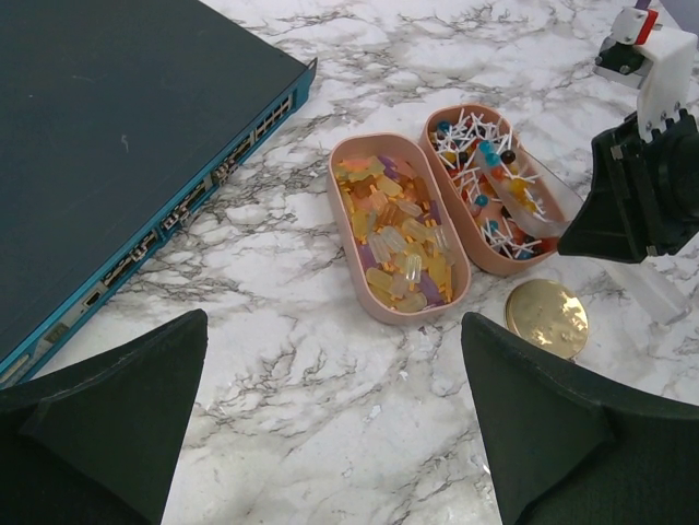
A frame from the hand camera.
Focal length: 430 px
What is the fingertip distance to the gold lid?
a: 24.2 inches b: 43.9 inches c: 13.3 inches
Answer: c
